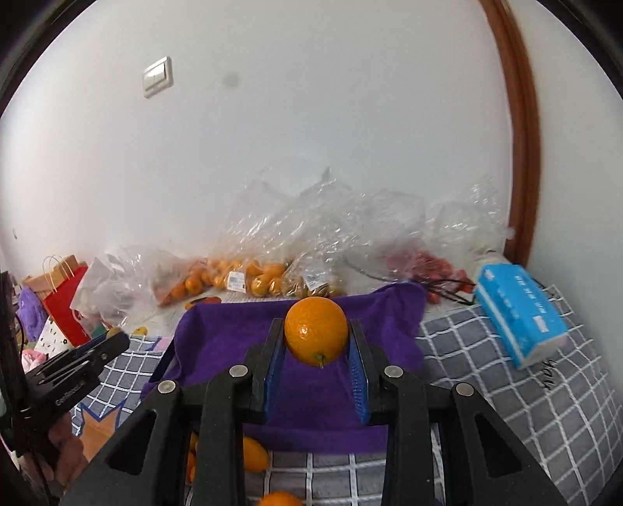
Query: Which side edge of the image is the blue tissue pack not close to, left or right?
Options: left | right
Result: left
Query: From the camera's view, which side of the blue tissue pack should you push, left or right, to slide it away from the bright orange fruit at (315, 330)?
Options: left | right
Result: left
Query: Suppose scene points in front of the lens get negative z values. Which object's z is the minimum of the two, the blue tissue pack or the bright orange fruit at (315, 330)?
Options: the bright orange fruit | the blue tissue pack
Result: the blue tissue pack
